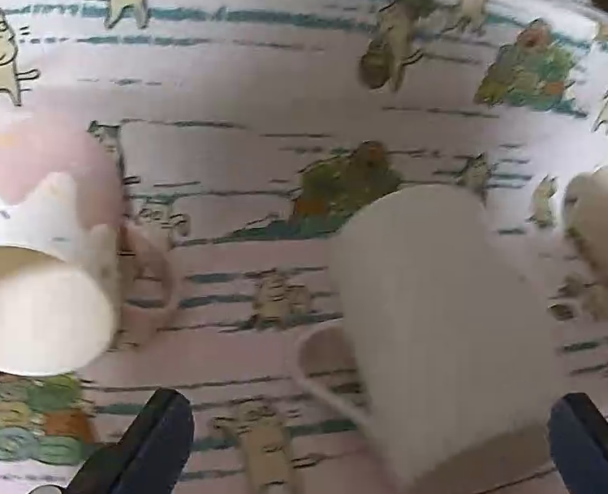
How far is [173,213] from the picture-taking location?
27.9 cm

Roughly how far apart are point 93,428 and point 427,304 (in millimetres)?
144

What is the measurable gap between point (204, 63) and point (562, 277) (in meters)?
0.256

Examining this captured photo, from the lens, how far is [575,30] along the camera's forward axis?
25.7cm

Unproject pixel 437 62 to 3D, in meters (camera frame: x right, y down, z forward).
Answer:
(0.070, -0.102, 0.251)

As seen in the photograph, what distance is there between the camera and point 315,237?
11.54 inches

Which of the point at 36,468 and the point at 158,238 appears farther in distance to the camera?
the point at 158,238

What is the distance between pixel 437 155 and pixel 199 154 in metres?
0.147

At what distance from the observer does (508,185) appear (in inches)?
13.04

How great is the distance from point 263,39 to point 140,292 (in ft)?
0.450

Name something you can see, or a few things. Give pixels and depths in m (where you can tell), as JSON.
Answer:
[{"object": "cat-print cloth", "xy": [240, 59], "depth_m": 0.227}, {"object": "white mug", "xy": [443, 319], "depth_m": 0.165}, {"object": "pink-and-white mug", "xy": [37, 262]}]

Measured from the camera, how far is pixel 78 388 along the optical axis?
0.647ft

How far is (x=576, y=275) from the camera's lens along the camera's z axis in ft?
1.000

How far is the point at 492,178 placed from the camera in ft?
1.069

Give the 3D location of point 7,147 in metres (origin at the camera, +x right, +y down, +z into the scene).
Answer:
(-0.129, -0.043, 0.185)

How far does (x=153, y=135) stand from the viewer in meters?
0.245

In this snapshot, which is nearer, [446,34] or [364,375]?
[364,375]

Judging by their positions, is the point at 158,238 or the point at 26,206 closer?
the point at 26,206
